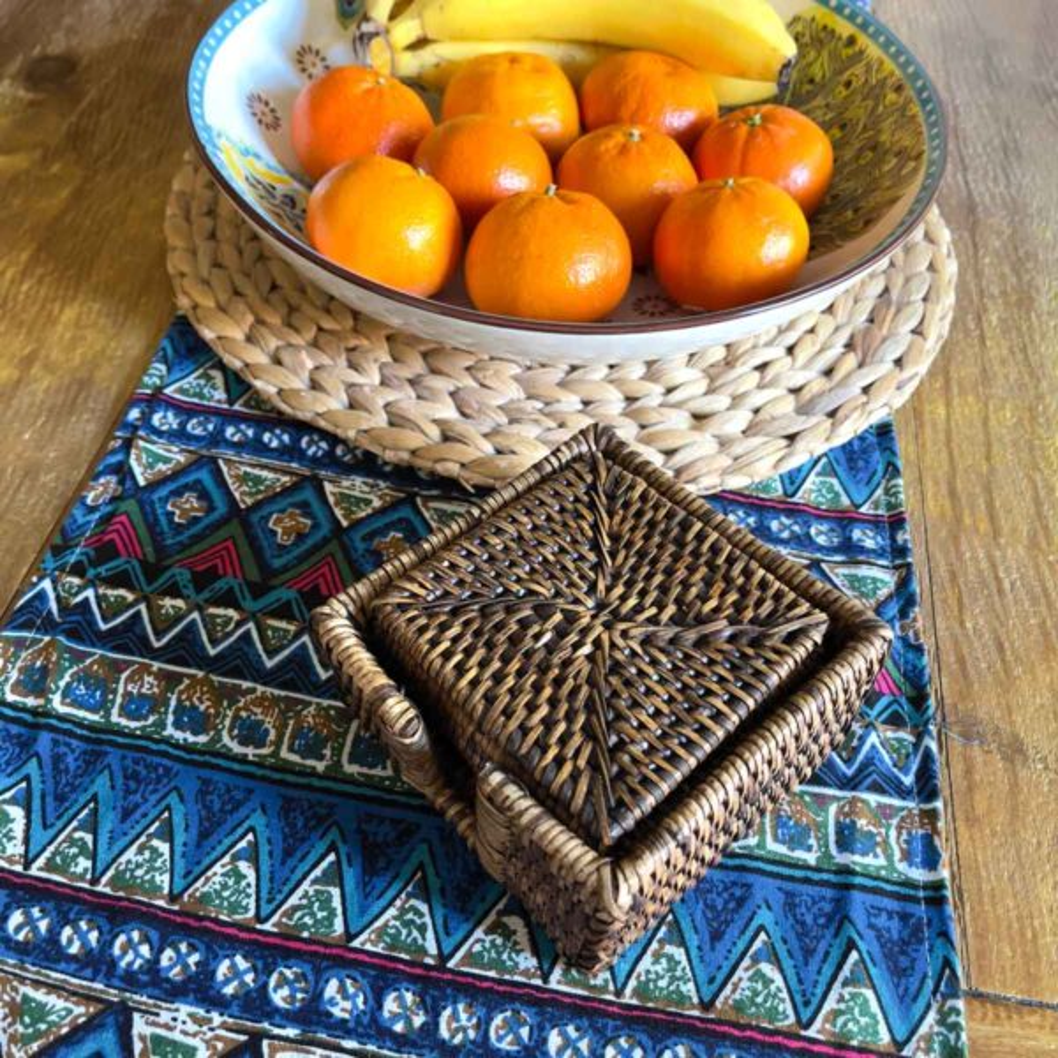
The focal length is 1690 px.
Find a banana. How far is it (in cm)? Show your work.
Position in the image: (457, 52)
Endpoints: (394, 62), (757, 97)
Size in pixels = √((757 − 394)² + (97 − 62)²) = 365 px
Actual size ≈ 17.8 cm
Depth = focal length × actual size / size in pixels = 1690 × 17.8 / 365 = 82.4 cm
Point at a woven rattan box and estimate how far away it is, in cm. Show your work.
Position in the image: (600, 686)
Endpoints: (320, 639), (849, 723)
Size in pixels = √((849 − 320)² + (723 − 639)²) = 536 px
Actual size ≈ 18.4 cm
Depth = focal length × actual size / size in pixels = 1690 × 18.4 / 536 = 58.0 cm
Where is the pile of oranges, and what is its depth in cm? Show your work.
Position in the image: (558, 184)
Endpoints: (304, 168), (822, 194)
Size in pixels = √((822 − 304)² + (194 − 168)²) = 519 px
Actual size ≈ 22.2 cm
Depth = focal length × actual size / size in pixels = 1690 × 22.2 / 519 = 72.3 cm
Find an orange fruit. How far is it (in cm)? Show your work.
Position in the image: (549, 258)
Endpoints: (466, 260), (630, 256)
Size in pixels = √((630 − 466)² + (260 − 256)²) = 164 px
Actual size ≈ 6.7 cm
Depth = focal length × actual size / size in pixels = 1690 × 6.7 / 164 = 69.0 cm
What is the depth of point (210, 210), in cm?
80.4
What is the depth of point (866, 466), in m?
0.724
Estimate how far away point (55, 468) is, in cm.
71.5
